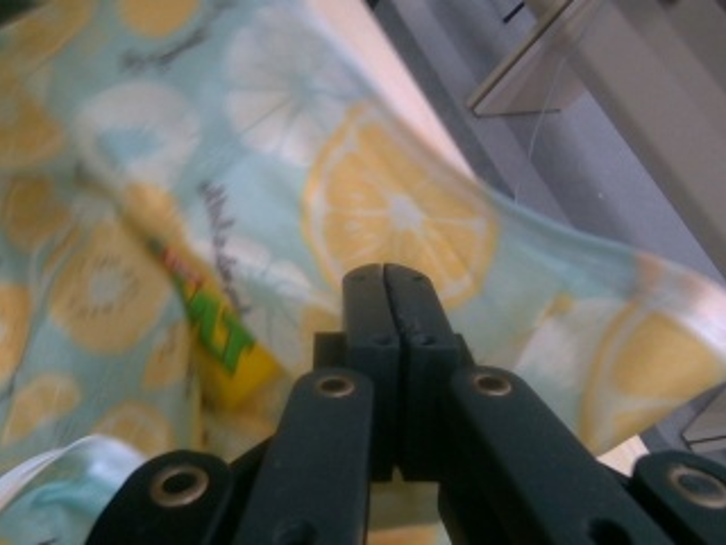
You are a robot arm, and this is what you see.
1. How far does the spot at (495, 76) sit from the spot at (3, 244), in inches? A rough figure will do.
The distance of the spot at (3, 244) from the spot at (495, 76) is about 65 inches.
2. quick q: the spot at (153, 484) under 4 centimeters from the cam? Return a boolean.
False
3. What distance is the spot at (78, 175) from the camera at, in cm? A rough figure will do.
The depth of the spot at (78, 175) is 21 centimeters.
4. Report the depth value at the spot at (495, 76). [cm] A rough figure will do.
In camera coordinates, the spot at (495, 76) has a depth of 162 centimeters.
